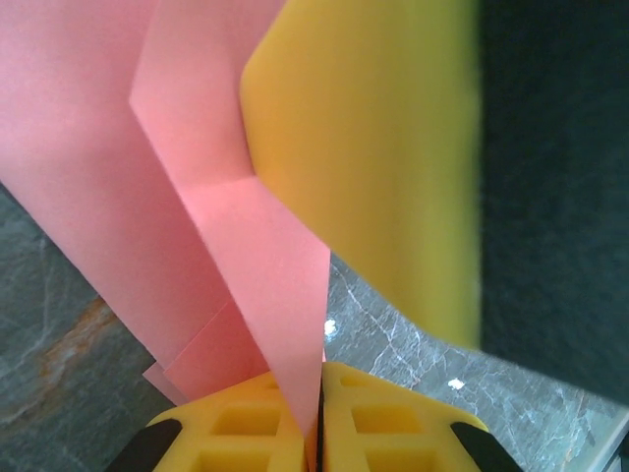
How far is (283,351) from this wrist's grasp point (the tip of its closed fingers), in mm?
26

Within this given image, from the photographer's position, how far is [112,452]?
0.246ft

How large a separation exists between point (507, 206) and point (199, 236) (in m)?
0.063

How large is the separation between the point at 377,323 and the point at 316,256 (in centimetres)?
4.5

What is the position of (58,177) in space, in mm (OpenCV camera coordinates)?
(-43, -10, 65)

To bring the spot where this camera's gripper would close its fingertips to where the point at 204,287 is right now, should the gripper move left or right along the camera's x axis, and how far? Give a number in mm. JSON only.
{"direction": "left", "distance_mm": 23}

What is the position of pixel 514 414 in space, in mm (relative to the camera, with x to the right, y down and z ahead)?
(85, 74, 159)

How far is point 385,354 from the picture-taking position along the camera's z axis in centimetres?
11.4

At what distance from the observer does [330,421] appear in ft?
0.209

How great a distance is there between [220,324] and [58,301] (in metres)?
0.030

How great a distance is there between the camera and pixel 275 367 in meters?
0.071

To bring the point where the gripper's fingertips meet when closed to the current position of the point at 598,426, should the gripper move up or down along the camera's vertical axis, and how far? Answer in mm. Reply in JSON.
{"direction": "down", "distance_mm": 69}

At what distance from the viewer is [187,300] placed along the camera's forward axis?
7.9cm

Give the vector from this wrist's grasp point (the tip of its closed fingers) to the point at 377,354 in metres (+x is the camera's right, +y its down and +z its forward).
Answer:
(0.019, -0.001, 0.019)

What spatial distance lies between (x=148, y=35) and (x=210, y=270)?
45 millimetres

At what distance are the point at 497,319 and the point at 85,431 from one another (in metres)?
0.077

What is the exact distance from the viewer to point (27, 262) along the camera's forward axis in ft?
0.212

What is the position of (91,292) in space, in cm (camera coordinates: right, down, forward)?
(-4.0, 1.0, 7.0)

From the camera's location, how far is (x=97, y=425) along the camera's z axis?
0.073m

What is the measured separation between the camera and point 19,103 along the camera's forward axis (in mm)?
61

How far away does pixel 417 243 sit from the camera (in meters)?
0.030

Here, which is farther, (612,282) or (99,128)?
(99,128)

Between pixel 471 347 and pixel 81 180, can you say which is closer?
pixel 471 347
